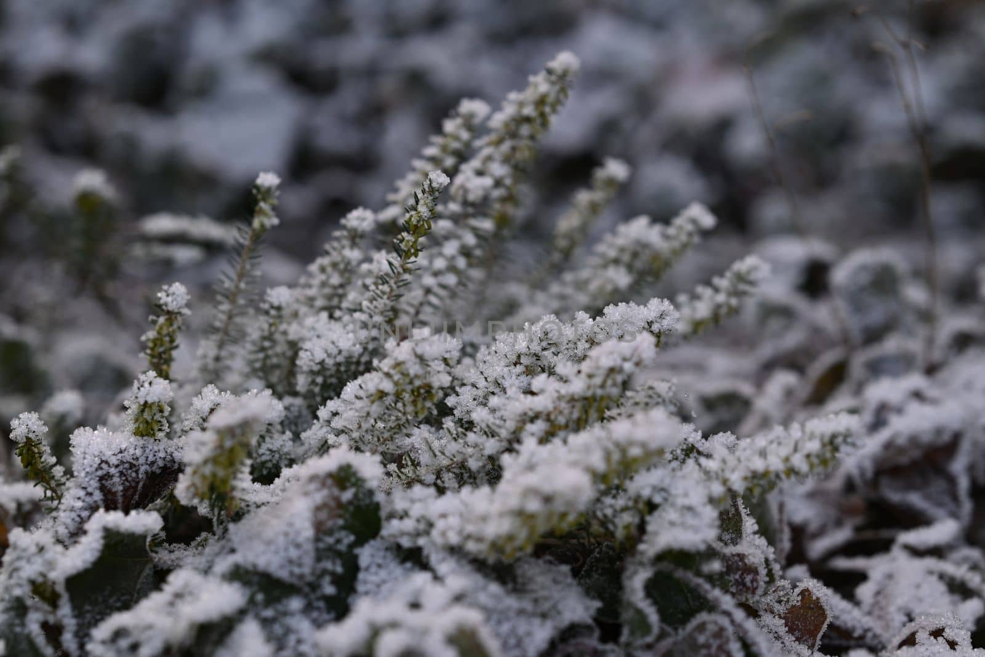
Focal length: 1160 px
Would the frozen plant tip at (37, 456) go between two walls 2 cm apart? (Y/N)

Y

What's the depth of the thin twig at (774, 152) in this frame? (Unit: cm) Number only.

50.7

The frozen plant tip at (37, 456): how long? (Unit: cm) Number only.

2.9

